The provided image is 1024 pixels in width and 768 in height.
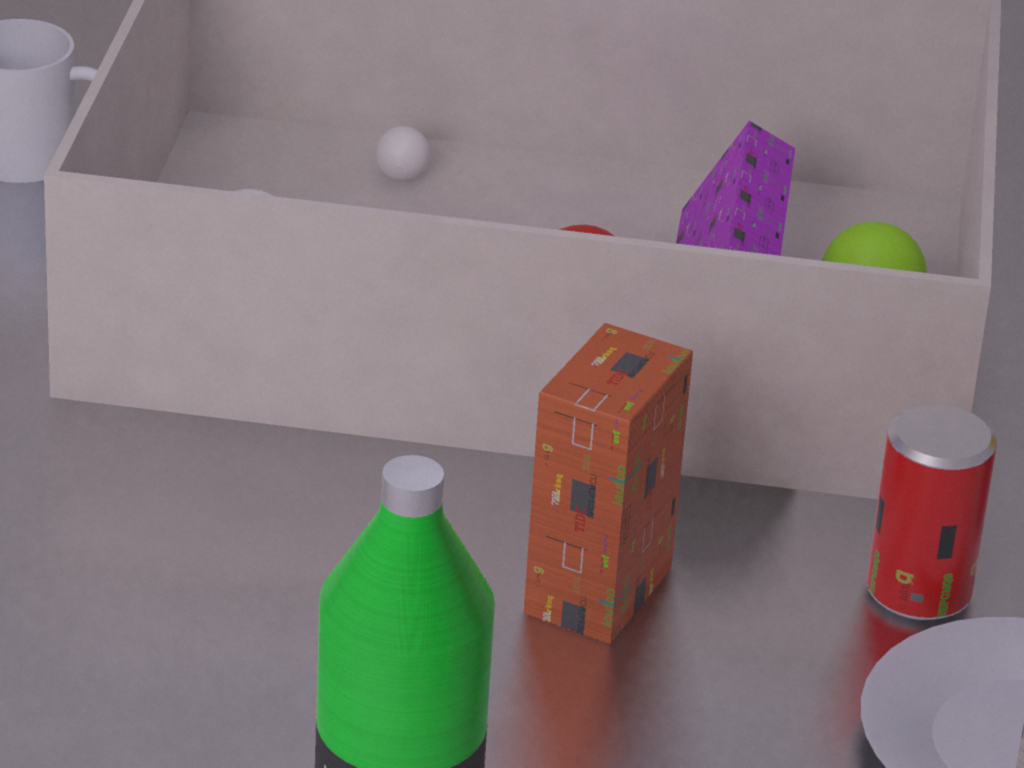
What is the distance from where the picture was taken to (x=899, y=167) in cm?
248.8

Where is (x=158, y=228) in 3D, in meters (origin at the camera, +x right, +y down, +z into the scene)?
(-0.225, -0.099, 2.139)

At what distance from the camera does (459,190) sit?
8.100 ft

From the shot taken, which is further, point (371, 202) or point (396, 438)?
point (371, 202)

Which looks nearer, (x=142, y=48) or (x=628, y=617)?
(x=628, y=617)

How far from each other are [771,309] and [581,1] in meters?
0.427

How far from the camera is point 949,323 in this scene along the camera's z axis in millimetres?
2097

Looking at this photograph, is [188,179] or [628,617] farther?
[188,179]

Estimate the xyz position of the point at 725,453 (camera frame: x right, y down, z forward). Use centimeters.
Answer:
(13.8, 4.5, 217.4)

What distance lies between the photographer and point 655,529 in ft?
6.721

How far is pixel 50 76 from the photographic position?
241.3cm

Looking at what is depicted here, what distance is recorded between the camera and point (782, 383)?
2.138 m

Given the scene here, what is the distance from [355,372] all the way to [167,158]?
376 mm

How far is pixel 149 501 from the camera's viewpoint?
2.132 m

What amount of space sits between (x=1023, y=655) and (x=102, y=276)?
63.4cm

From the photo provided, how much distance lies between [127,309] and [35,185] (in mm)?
305

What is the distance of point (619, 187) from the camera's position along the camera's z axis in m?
2.485
